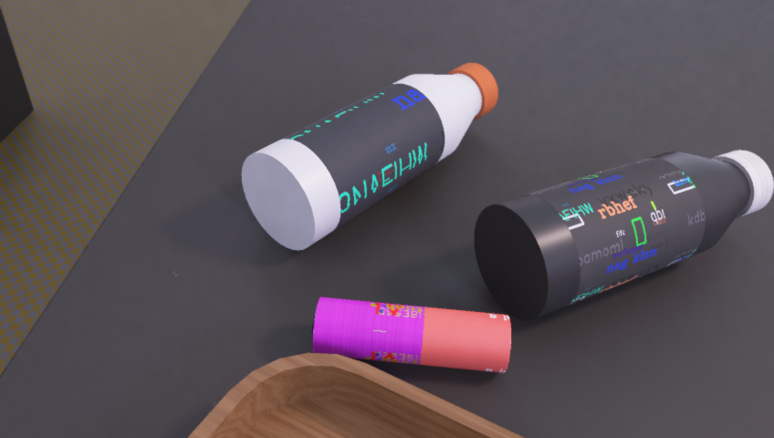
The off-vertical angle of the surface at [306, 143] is 87°.
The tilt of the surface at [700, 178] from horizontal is 22°.
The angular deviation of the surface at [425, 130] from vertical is 32°.
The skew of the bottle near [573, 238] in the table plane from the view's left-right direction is 28°.
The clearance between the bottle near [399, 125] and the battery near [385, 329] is 0.033m.
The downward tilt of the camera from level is 39°.
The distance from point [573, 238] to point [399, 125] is 0.099m.
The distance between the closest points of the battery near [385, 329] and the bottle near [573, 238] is 0.011m.
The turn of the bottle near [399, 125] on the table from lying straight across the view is 49°.
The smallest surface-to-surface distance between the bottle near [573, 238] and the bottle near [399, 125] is 0.048m.
